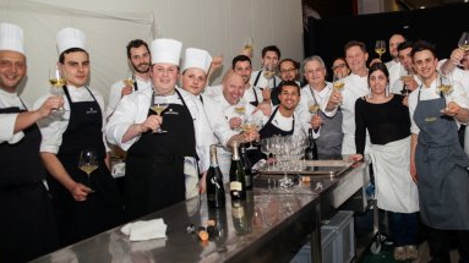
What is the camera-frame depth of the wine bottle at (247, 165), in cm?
284.9
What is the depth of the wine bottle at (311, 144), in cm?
404.5
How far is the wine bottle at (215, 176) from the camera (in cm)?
244.9
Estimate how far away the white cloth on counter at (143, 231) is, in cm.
195.9
